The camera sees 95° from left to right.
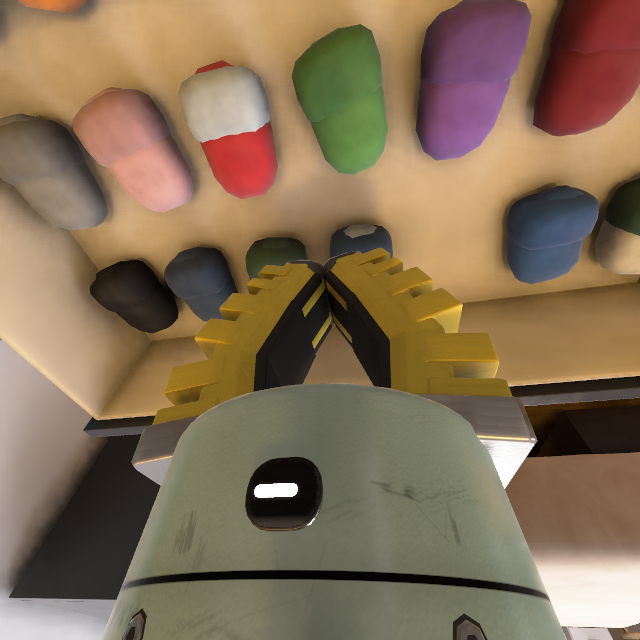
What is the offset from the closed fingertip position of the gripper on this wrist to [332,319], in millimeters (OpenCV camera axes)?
(2, 7, 8)

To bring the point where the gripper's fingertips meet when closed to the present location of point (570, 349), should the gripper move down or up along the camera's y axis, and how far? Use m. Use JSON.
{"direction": "down", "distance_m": 0.035}

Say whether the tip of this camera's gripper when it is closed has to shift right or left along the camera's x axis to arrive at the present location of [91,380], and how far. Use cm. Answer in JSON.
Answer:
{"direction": "left", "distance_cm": 25.3}

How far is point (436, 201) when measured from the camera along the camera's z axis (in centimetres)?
28.1

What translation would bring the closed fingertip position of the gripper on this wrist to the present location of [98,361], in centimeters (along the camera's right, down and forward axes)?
(-25.4, 5.4, 21.0)

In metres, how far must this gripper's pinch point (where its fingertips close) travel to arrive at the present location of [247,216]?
0.218

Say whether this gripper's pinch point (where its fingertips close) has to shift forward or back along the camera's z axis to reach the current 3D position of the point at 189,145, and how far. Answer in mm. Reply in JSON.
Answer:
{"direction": "forward", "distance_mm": 141}

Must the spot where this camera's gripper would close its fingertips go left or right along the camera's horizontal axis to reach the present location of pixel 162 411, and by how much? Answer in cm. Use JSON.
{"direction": "left", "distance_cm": 4.2}

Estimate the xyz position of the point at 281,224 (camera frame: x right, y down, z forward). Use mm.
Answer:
(-40, -99, 301)

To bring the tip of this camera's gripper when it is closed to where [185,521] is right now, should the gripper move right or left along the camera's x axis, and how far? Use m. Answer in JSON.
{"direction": "left", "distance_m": 0.021}

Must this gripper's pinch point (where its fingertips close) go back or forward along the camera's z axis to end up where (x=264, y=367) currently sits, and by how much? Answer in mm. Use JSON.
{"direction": "back", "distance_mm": 39}

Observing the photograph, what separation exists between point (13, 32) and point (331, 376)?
0.374 meters

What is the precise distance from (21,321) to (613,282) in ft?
1.986

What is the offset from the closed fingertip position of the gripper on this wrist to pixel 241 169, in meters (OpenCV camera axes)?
(-0.065, -0.111, 0.109)

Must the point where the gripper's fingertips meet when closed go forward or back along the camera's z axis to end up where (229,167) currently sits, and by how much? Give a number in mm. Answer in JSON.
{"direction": "forward", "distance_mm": 109}

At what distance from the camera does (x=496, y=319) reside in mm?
323

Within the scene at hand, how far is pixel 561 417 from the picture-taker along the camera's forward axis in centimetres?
129.6

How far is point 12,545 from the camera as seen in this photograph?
0.626 metres

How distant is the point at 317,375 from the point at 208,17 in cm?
30.3

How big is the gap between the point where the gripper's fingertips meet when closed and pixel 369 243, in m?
0.163
